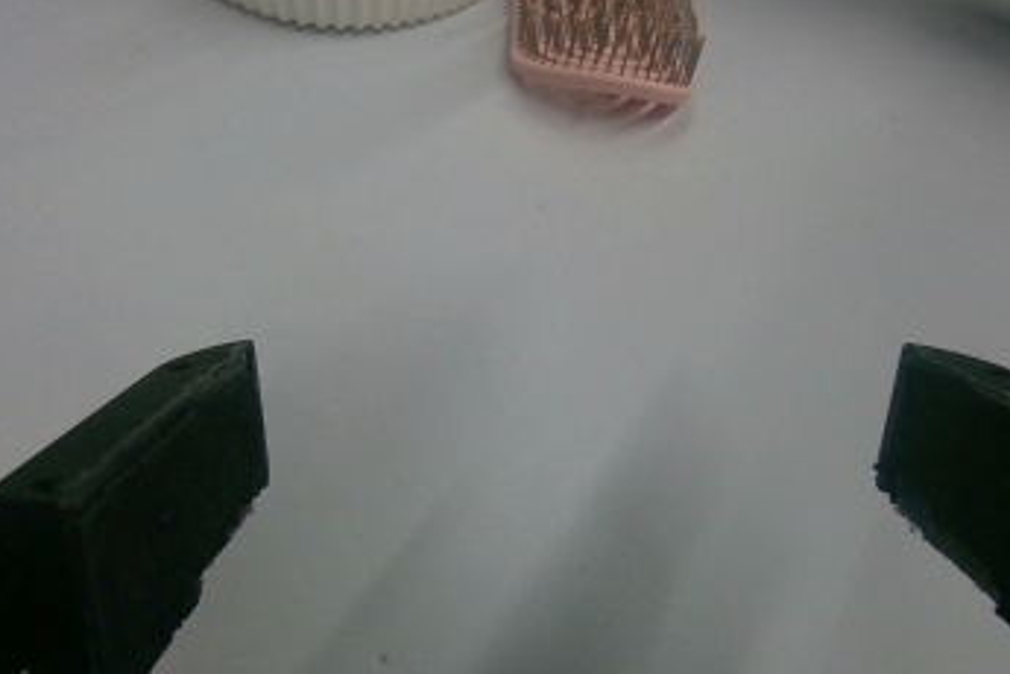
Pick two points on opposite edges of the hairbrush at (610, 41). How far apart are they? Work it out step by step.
Physical size ≈ 8.0 cm
Edges: (510, 41), (701, 41)
Size in pixels = 701 - 510 = 191 px
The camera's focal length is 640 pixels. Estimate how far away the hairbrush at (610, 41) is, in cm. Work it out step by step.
Distance = focal length × physical size / size in pixels = 640 × 8.0 / 191 = 26.8 cm
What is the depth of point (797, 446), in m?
0.167
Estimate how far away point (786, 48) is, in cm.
29.8
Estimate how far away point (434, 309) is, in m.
0.176
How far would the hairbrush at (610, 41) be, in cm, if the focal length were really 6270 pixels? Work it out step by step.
Distance = focal length × physical size / size in pixels = 6270 × 8.0 / 191 = 262.6 cm
